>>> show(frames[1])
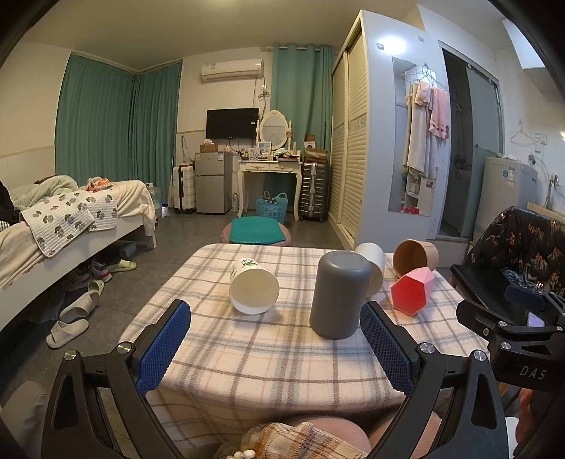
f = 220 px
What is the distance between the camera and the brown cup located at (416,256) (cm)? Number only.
40.8
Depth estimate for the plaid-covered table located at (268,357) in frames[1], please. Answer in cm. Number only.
22.8
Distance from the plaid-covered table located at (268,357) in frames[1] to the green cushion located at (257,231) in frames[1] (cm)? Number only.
56.6
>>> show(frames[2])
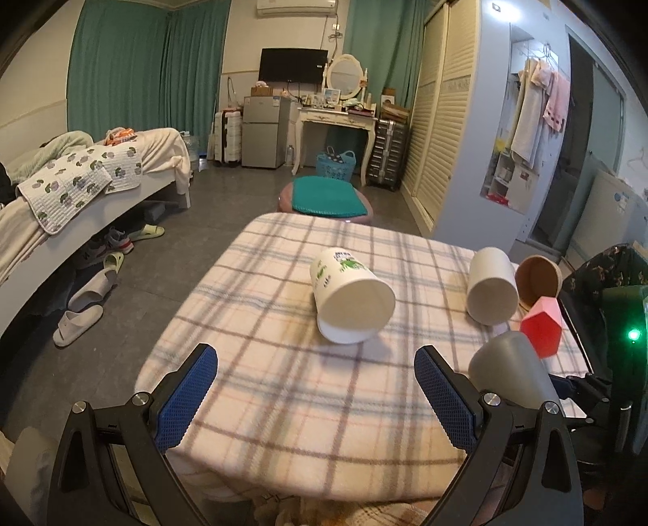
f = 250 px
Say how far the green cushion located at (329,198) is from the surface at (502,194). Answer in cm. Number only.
123.5
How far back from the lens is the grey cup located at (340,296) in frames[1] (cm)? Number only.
23.4
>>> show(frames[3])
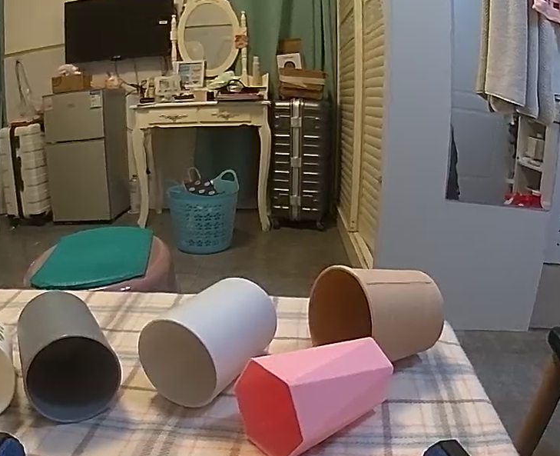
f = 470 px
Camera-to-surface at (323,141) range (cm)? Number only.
251.1
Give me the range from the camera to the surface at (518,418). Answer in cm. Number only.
106.9
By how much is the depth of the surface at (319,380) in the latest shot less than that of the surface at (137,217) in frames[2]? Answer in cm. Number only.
105.7
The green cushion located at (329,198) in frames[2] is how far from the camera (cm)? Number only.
62.7
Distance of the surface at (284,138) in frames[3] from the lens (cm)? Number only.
250.8
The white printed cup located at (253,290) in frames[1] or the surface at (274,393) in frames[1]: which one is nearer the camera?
surface at (274,393) in frames[1]
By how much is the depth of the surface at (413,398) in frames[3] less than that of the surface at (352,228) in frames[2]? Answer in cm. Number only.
7.4
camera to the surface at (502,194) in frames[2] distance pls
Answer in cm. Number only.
112.2
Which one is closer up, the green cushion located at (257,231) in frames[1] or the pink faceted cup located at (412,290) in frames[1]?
pink faceted cup
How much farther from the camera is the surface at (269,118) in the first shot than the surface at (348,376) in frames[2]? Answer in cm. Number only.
233.6
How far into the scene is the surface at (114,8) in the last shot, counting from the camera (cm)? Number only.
268.1
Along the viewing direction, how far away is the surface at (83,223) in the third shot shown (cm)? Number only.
274.5
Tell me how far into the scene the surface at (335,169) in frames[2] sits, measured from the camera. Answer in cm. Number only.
184.2
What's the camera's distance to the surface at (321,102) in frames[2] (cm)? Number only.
209.6
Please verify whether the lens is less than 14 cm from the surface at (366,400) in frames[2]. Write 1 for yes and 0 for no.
0
